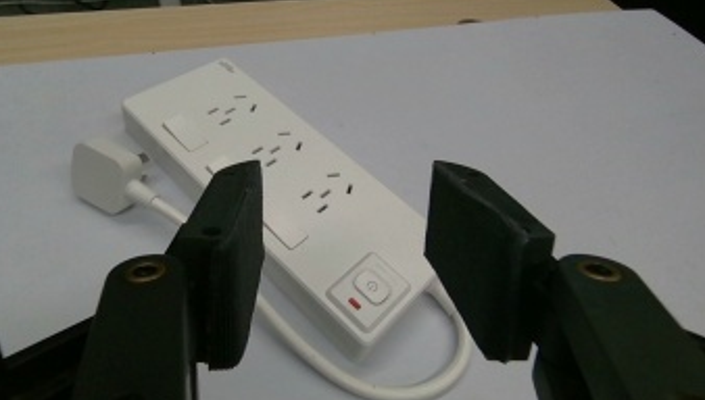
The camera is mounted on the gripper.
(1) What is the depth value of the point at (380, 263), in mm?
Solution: 245 mm
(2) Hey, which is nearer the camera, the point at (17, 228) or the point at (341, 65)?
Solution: the point at (17, 228)
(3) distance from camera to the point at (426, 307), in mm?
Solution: 263 mm
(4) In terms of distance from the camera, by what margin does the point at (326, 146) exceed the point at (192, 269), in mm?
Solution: 213 mm
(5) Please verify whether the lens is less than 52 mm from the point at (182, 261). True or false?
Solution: false
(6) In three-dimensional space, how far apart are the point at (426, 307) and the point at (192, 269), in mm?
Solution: 206 mm
